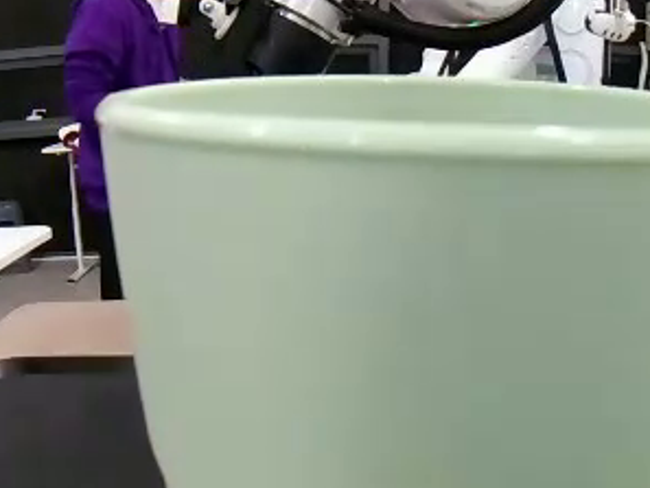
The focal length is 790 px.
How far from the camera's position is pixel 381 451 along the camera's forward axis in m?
0.069

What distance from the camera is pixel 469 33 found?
0.584 meters

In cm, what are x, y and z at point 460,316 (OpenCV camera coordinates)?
(1.1, 0.6, 6.4)

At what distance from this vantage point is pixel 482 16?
1.850 ft

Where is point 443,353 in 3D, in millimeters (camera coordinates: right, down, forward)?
(10, 9, 65)

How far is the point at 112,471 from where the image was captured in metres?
0.524

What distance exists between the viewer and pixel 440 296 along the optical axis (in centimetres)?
6.3

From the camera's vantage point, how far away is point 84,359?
0.713 metres

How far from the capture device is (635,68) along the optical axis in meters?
4.692

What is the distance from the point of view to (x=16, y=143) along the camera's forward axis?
493.6cm

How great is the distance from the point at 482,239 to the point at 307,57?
59.3cm

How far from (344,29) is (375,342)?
1.961ft

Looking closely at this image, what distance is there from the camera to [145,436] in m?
0.579

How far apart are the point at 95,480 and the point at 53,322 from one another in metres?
0.392

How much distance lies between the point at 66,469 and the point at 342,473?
0.513m

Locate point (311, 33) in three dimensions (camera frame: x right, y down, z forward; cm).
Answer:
(-1.3, -17.0, 62.8)

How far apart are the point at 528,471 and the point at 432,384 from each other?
1.3 cm
